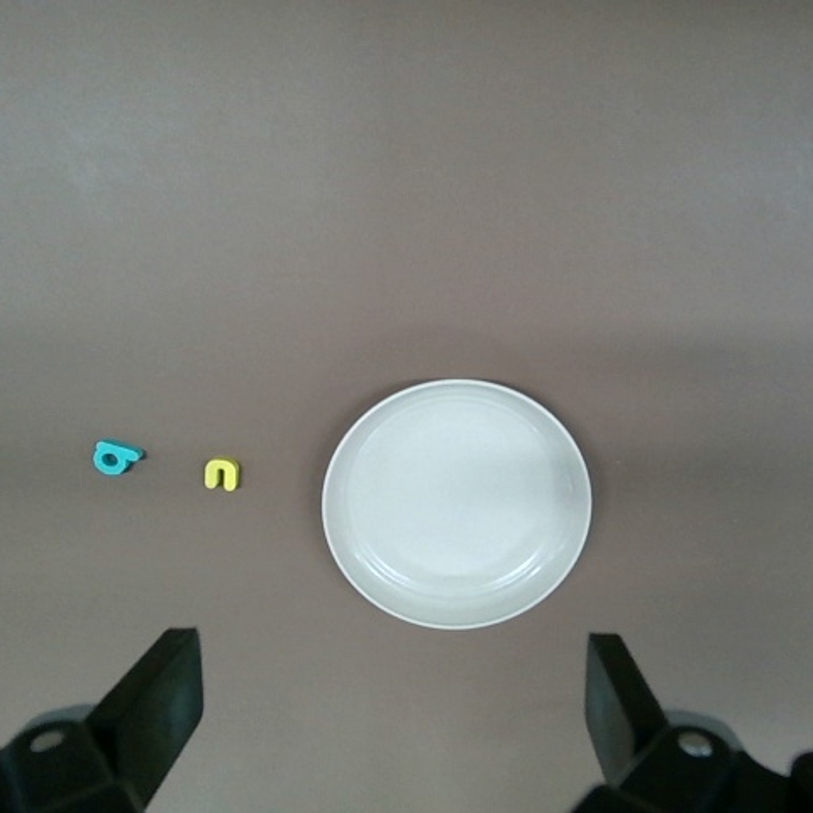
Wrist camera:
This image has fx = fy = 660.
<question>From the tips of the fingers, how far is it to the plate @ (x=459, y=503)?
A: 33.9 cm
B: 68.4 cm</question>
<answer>A</answer>
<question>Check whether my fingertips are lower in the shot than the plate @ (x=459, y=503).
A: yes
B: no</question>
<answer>A</answer>
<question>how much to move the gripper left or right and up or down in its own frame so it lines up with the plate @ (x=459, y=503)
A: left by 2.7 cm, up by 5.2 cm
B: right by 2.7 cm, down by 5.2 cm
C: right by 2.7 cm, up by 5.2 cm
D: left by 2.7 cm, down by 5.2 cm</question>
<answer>B</answer>
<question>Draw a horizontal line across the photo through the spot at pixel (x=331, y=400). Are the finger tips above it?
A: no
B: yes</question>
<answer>A</answer>
